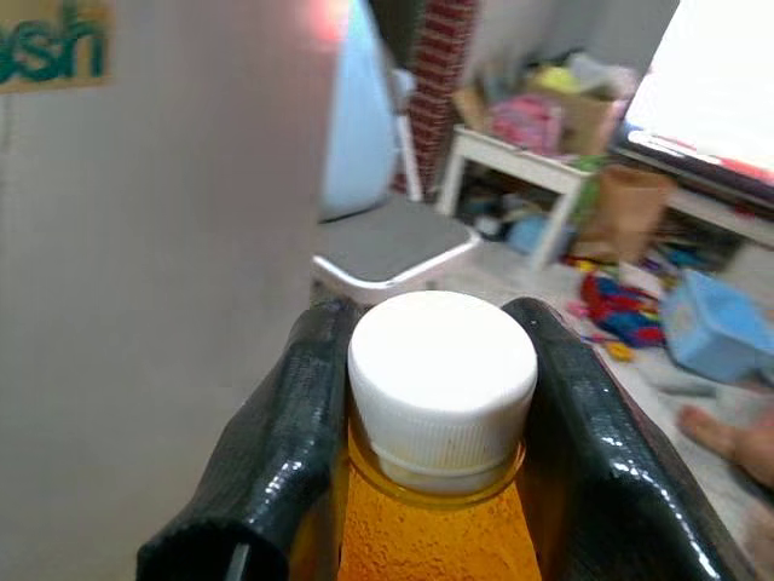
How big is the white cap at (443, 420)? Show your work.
Real size ≈ 3.2 cm
Opposite edges: (443, 292), (443, 493)
Apparent size = 493 - 292 = 201 px
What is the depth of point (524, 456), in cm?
7.5
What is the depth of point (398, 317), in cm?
7.9
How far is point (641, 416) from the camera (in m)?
0.062
